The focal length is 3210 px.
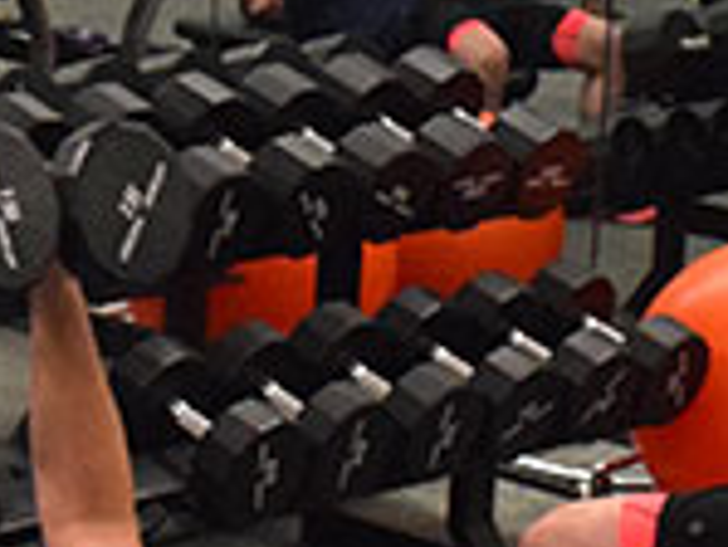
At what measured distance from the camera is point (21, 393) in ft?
16.9

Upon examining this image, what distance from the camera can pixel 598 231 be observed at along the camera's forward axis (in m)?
5.24

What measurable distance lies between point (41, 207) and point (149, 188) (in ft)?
1.06

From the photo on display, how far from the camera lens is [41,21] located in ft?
17.8

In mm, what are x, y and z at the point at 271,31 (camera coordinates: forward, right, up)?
(5316, -154, 398)

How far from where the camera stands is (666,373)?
4.29 meters

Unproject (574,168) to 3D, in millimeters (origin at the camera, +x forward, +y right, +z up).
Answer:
(4463, 284, 144)

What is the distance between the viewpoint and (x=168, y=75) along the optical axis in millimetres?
4439

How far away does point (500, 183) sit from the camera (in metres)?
4.34

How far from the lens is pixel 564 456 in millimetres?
5156

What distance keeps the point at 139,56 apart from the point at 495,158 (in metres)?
1.08

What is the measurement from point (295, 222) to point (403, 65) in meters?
0.52

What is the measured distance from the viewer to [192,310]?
14.9 feet

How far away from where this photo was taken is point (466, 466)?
4.18 meters

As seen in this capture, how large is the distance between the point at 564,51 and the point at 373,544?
110 centimetres

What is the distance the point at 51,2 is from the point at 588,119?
3.09 ft

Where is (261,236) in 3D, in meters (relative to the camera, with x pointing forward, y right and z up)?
(4.00, -0.13, 0.05)
